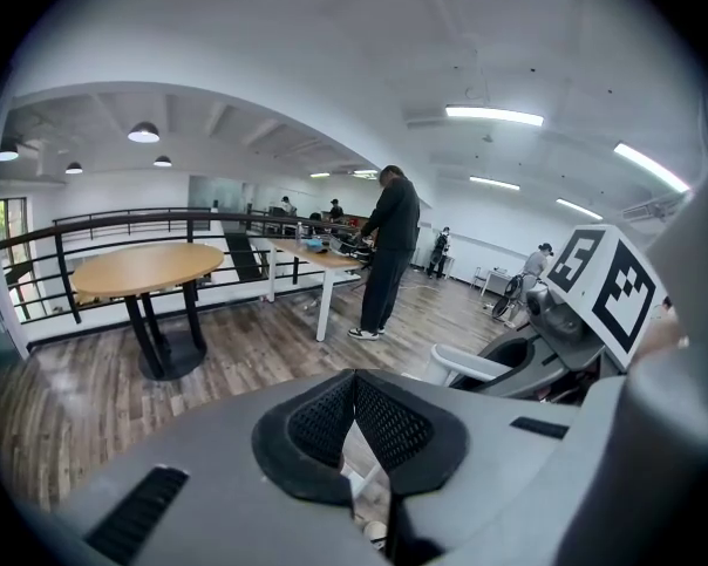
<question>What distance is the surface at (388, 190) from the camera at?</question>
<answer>1.4 metres</answer>
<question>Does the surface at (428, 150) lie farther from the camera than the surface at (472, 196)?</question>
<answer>no</answer>
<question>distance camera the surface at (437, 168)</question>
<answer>4.6 metres</answer>
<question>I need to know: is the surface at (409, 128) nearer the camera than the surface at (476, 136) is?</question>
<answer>no</answer>
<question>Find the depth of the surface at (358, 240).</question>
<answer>1.8 metres</answer>
